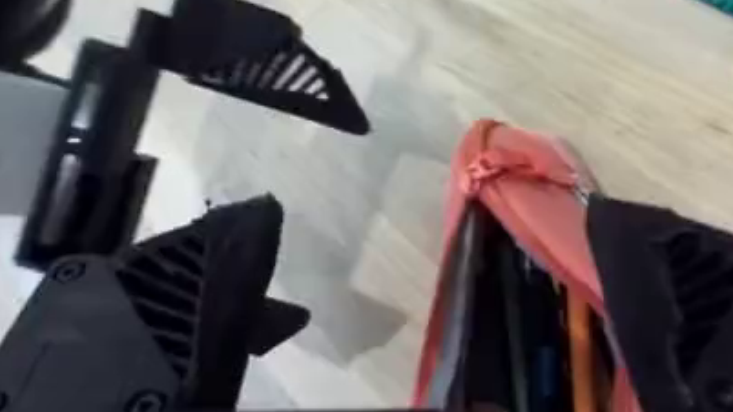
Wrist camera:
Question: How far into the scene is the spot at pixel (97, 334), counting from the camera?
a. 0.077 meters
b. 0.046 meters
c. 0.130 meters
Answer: c.

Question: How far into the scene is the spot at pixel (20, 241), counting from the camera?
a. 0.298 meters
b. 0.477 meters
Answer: a.

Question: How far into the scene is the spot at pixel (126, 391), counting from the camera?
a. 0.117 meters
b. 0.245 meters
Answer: a.

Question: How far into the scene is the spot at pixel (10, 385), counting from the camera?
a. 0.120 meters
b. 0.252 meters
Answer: a.

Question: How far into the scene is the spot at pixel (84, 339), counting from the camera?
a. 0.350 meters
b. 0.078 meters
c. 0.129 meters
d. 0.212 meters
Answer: c.

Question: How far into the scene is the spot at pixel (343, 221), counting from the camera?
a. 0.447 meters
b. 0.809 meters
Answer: a.

